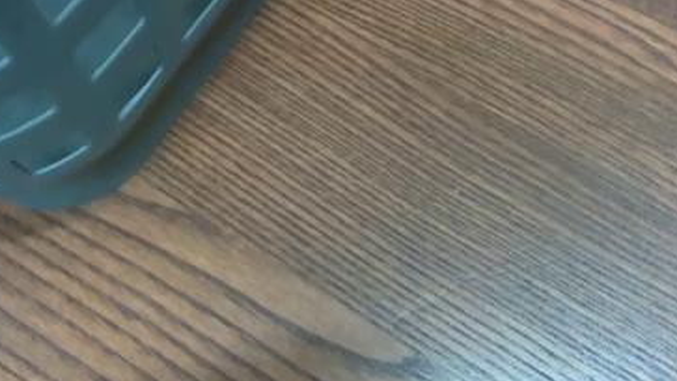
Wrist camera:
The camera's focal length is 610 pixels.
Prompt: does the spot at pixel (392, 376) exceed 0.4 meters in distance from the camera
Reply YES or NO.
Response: NO

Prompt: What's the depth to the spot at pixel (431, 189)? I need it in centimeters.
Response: about 21.2 centimeters

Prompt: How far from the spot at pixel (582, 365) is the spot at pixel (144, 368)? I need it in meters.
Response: about 0.140 meters

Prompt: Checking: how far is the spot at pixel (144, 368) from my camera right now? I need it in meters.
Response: about 0.191 meters

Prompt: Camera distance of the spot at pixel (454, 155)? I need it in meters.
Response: about 0.217 meters

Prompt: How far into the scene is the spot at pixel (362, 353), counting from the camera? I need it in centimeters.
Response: about 19.0 centimeters

